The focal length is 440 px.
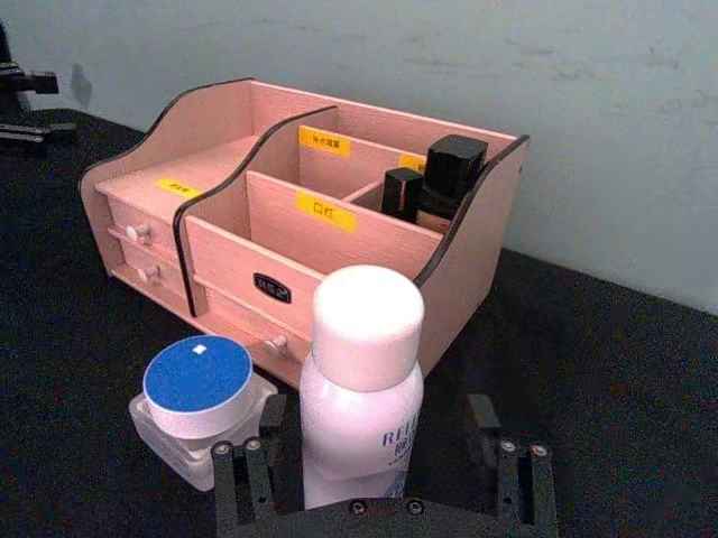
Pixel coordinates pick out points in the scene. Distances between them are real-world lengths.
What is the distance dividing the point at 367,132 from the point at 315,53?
0.555 ft

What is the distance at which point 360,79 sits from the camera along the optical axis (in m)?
0.468

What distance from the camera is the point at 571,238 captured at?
42.3 cm

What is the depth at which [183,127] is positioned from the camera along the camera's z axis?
388 mm

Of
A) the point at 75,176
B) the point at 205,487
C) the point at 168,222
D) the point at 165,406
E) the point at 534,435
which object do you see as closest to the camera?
the point at 165,406

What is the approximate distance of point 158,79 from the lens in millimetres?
642

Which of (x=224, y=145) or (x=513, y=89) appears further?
(x=224, y=145)

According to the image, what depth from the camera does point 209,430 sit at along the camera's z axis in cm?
21.1

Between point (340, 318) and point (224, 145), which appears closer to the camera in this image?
point (340, 318)

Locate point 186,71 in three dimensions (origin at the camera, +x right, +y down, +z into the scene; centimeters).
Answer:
(-23.3, -27.4, 60.5)

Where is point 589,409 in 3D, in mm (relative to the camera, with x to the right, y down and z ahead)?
(150, 91, 282)

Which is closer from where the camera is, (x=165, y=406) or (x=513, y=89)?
(x=165, y=406)

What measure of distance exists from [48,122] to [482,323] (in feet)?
2.567

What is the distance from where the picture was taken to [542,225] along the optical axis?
0.434 m

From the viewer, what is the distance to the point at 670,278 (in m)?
0.392

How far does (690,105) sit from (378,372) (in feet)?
1.155

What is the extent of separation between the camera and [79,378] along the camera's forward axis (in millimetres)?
288

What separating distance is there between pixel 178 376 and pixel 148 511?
2.76 inches

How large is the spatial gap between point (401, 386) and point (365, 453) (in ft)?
0.087

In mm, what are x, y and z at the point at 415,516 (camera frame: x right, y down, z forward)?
(14, 56, 100)

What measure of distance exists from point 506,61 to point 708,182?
0.621ft

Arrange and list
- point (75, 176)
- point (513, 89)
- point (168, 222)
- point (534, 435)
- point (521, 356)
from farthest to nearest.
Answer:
point (75, 176) → point (513, 89) → point (521, 356) → point (168, 222) → point (534, 435)

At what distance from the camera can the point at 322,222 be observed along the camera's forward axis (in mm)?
296
